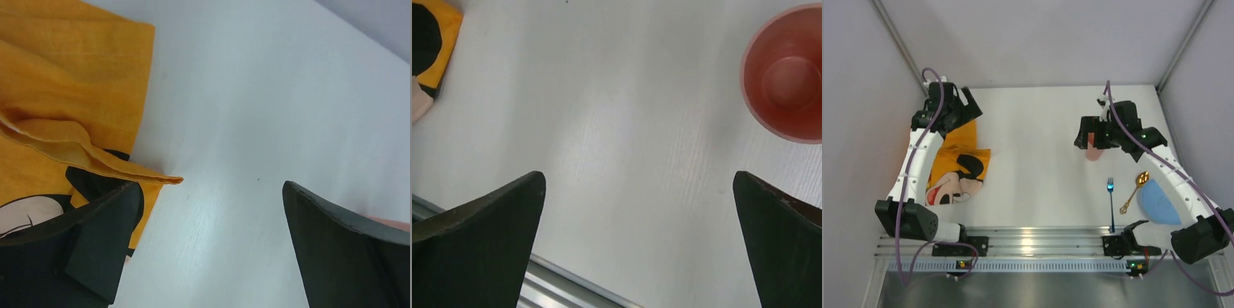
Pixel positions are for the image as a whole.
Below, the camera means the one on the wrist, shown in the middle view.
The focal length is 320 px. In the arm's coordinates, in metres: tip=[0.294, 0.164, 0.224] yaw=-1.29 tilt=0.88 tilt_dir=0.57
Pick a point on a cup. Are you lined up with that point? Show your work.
Cup: at (817, 72)
Going straight down, the gripper lands at: (703, 142)
Gap right in the image ≈ 0.110 m
Gap up in the image ≈ 0.071 m
Image right, in the arm's axes = (cos(yaw), sin(yaw)) = (cos(-1.29), sin(-1.29)) = (0.277, -0.961)
Image up, in the arm's axes = (-sin(yaw), cos(yaw)) = (0.961, 0.277)
Move = gap right × image right + gap up × image up = 0.110 × (0.277, -0.961) + 0.071 × (0.961, 0.277) = (0.099, -0.086) m
New position = tip + move = (0.294, 0.164) + (0.099, -0.086) = (0.393, 0.078) m
Distance to move = √(0.099² + (-0.086)²) = 0.131 m
Lined up (within 0.02 m)? 0.131 ≥ 0.02, so no
